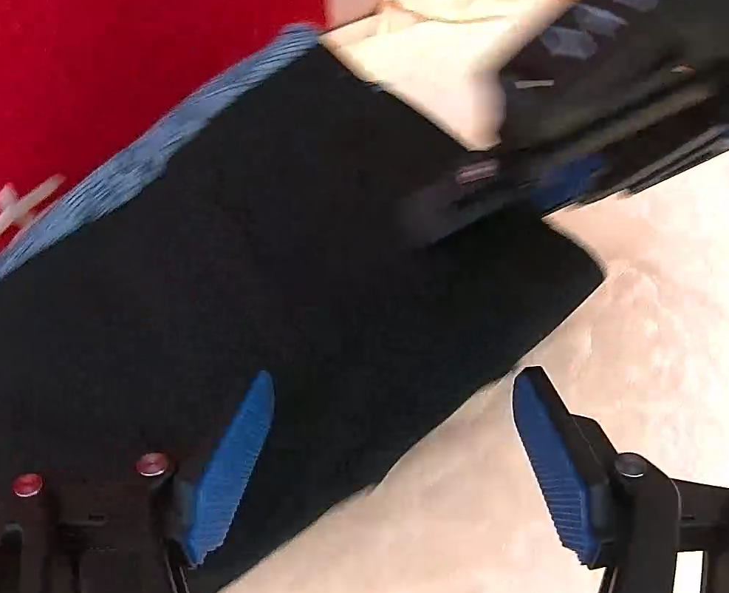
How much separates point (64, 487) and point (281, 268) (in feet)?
0.473

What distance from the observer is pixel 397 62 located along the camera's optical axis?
245mm

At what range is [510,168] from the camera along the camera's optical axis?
3.77 inches

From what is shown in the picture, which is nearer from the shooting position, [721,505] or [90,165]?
[721,505]

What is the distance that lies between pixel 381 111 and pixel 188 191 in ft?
0.362

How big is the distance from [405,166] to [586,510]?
0.575 ft

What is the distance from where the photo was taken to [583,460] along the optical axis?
3.18 inches

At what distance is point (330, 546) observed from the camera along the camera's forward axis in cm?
17.9

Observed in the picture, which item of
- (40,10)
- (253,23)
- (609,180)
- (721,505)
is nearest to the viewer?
(721,505)

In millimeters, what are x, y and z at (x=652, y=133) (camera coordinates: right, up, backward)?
(71, 39, -91)

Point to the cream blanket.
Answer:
(648, 358)

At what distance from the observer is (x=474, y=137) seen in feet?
0.745

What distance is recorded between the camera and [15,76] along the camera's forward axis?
0.570ft

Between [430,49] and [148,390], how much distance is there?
24.5 centimetres

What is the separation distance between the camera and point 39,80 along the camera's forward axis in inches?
7.17

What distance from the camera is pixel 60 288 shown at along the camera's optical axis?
0.212 m

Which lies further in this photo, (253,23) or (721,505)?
(253,23)

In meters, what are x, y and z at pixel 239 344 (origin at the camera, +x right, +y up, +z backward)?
(-0.055, -0.022, -0.194)
